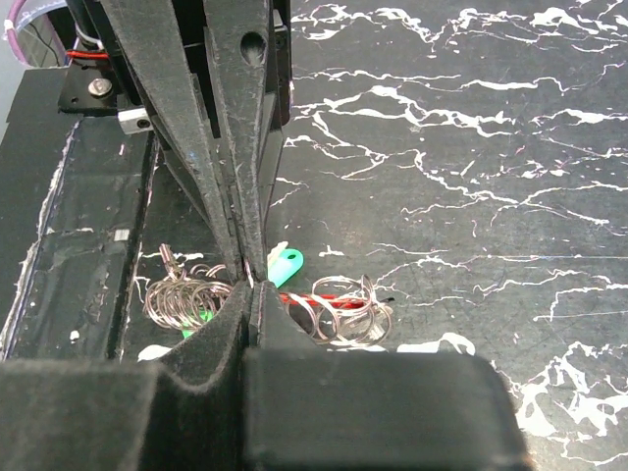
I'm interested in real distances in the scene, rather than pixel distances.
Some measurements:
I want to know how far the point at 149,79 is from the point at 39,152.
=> around 25.2 centimeters
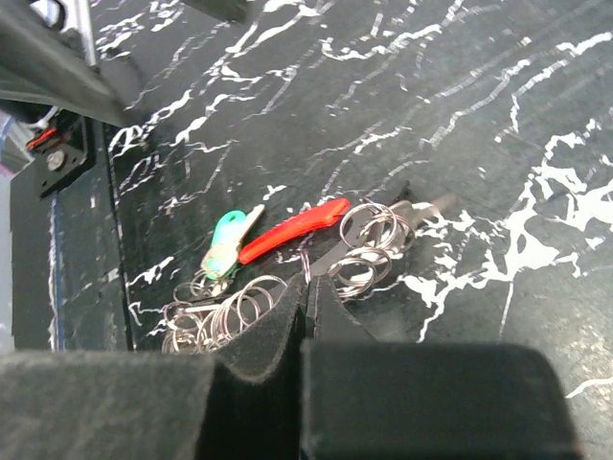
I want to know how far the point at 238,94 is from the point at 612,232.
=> around 25.1 centimeters
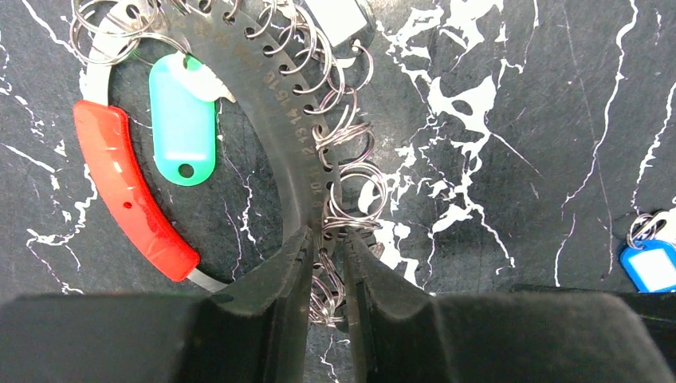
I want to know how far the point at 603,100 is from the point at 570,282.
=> around 9.6 centimeters
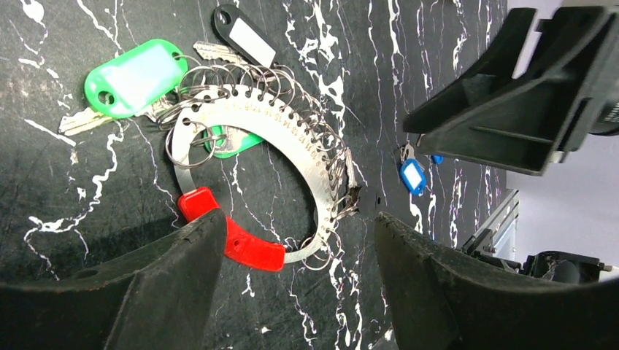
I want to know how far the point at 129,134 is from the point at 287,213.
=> around 10.6 centimeters
